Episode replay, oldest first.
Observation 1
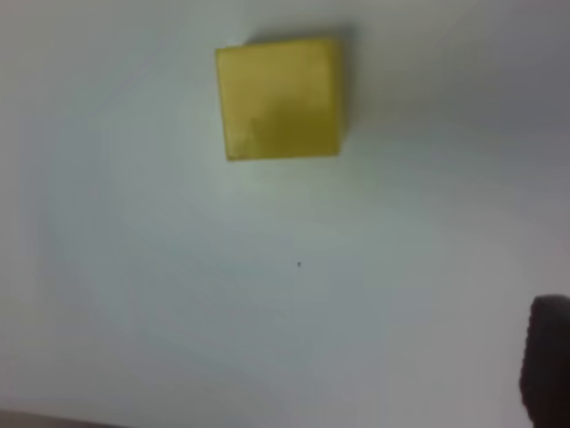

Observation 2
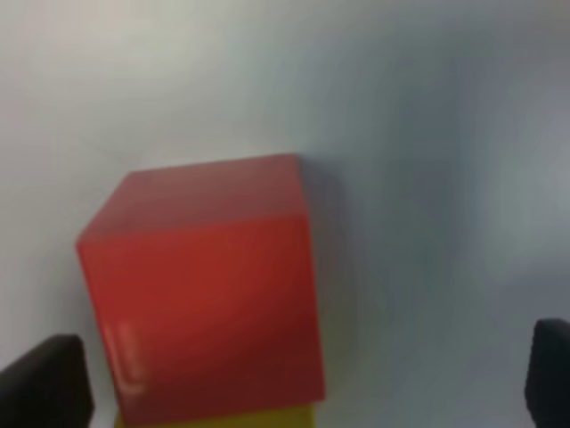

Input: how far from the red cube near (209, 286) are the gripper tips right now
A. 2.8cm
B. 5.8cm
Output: A
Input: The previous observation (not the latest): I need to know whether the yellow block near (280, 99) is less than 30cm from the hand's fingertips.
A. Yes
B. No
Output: A
